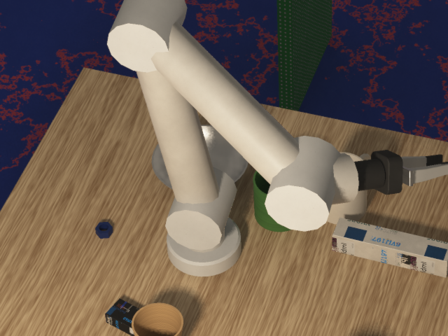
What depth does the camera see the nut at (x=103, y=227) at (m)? Relative to the camera, the nut at (x=103, y=227) sits at a depth of 2.92 m.
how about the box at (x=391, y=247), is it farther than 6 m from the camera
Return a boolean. False
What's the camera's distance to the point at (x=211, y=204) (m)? Along the camera's viewing axis, the point at (x=211, y=204) is 2.76 m out.
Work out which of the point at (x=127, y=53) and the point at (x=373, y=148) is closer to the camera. Measured from the camera, the closer of the point at (x=127, y=53) and the point at (x=373, y=148) is the point at (x=127, y=53).
